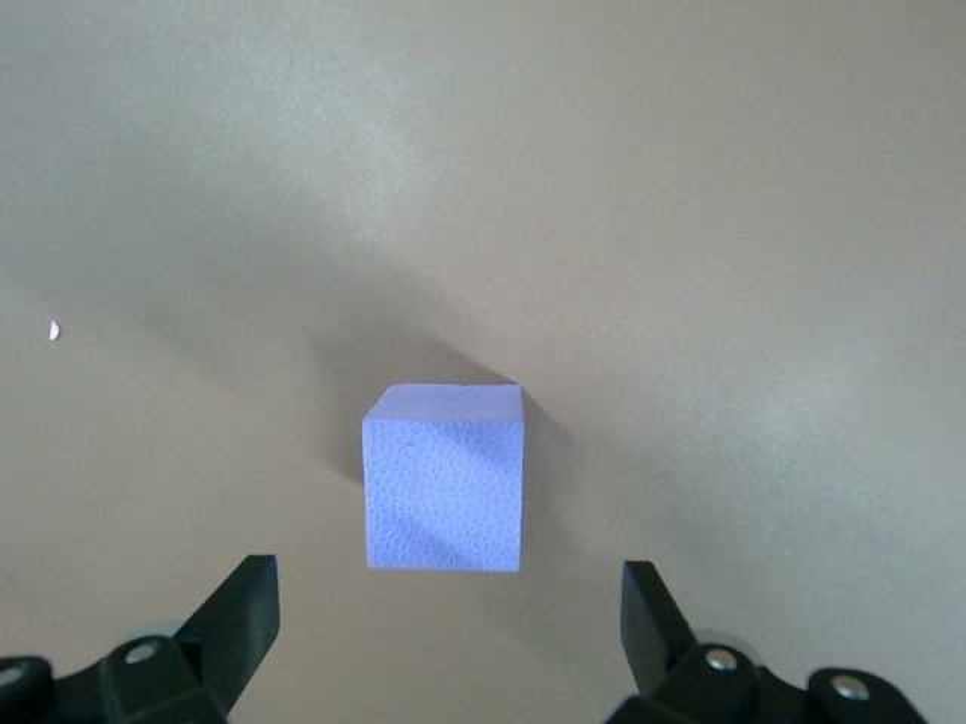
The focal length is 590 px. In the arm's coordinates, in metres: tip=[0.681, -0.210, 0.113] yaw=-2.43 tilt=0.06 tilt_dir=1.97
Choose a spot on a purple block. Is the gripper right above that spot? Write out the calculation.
Purple block: at (444, 478)
Where the gripper would land: (462, 514)
Error right in the picture ≈ -0.006 m
Error up in the picture ≈ 0.014 m
Picture right, in the arm's axes = (cos(yaw), sin(yaw)) = (cos(-2.43), sin(-2.43)) = (-0.757, -0.653)
Picture up, in the arm's axes = (-sin(yaw), cos(yaw)) = (0.653, -0.757)
Move = error right × picture right + error up × picture up = -0.006 × (-0.757, -0.653) + 0.014 × (0.653, -0.757) = (0.014, -0.007) m
Target = tip + move = (0.681, -0.210) + (0.014, -0.007) = (0.695, -0.217) m
Distance to move = √(0.014² + (-0.007)²) = 0.016 m
Lined up (within 0.02 m)? 0.016 < 0.02, so yes
